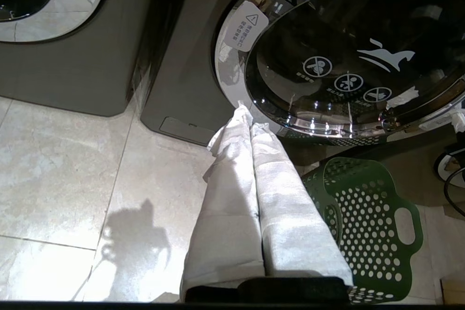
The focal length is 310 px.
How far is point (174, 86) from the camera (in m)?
0.76
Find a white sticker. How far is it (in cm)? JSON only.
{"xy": [249, 21], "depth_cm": 51.6}
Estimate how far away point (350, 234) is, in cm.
103.4
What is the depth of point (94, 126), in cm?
95.8
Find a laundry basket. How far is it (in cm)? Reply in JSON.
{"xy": [350, 187], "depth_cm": 105.8}
